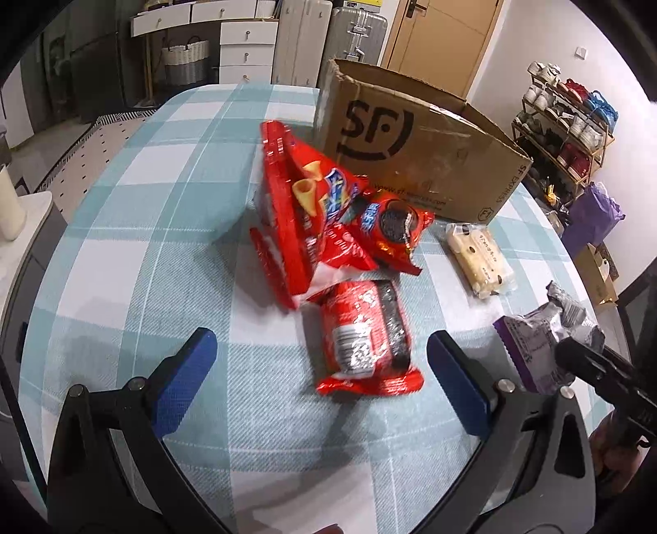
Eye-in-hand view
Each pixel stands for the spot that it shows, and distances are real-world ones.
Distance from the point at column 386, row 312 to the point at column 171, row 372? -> 5 inches
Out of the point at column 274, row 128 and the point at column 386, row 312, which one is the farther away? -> the point at column 386, row 312
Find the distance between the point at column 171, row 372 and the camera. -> 3 inches
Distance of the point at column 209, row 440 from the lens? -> 5 inches
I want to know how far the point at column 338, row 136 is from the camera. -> 8 inches
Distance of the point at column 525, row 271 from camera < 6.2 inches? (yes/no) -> no
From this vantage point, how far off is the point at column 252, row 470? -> 4 inches
